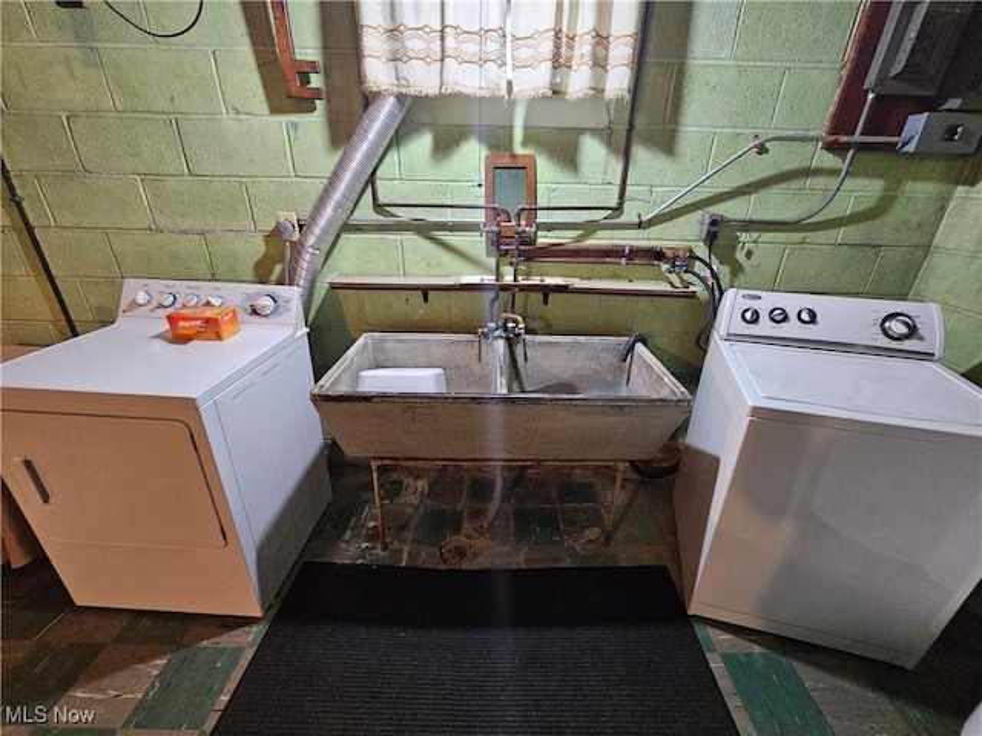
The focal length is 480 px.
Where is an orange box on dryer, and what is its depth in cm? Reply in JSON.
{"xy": [203, 322], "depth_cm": 156.4}
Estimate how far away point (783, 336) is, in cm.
160.2
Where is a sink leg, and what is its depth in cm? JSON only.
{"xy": [378, 503], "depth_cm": 170.7}
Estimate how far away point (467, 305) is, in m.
1.987
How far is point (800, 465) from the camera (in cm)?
128.8
